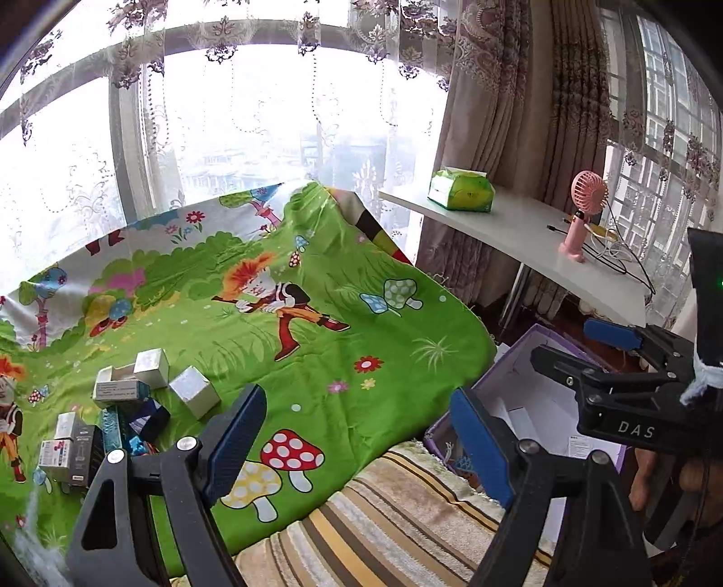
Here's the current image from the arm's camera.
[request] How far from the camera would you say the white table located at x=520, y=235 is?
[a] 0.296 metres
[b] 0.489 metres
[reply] [b] 0.489 metres
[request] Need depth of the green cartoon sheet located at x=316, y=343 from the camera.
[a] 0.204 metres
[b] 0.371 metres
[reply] [b] 0.371 metres
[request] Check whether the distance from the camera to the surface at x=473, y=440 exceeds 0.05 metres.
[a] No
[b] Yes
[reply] [b] Yes
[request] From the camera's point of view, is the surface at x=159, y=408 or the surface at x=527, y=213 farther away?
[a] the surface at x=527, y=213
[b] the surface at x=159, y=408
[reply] [a] the surface at x=527, y=213
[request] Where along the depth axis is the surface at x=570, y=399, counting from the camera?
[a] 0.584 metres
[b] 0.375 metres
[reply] [b] 0.375 metres
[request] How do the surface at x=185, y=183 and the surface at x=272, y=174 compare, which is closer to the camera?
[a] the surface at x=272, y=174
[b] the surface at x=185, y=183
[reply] [b] the surface at x=185, y=183
